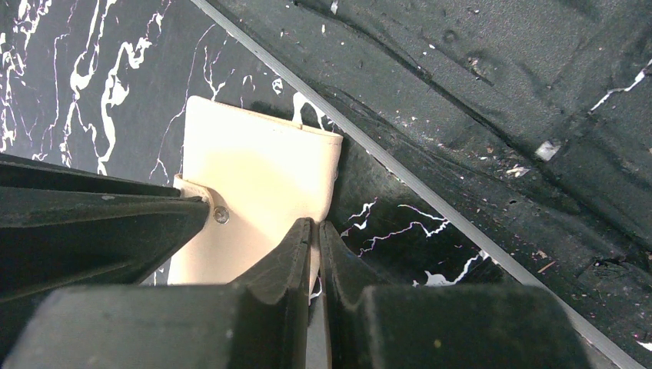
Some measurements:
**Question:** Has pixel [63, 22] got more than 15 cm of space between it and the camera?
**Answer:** yes

